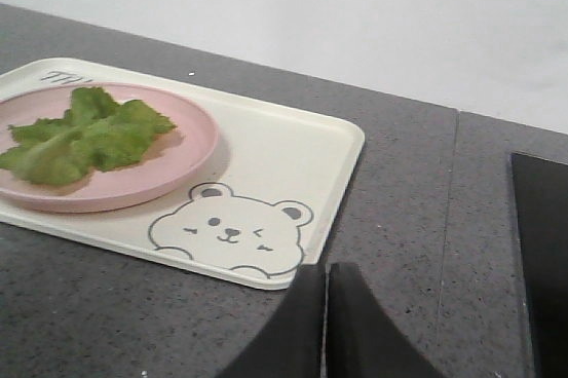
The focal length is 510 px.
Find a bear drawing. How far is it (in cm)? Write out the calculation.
Pixel: (227, 230)
Endpoints: (169, 213), (299, 244)
Apparent span = √((299 − 169)² + (244 − 213)²) = 134 px
Actual span ≈ 10.4 cm
Distance from the camera = focal length × actual span / apparent span = 510 × 10.4 / 134 = 39.6 cm
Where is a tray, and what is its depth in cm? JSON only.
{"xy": [252, 218], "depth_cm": 40.6}
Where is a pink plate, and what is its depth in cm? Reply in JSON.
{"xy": [179, 151], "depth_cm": 46.6}
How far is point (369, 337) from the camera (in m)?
0.083
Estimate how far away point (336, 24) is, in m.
0.665
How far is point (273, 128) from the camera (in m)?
0.545
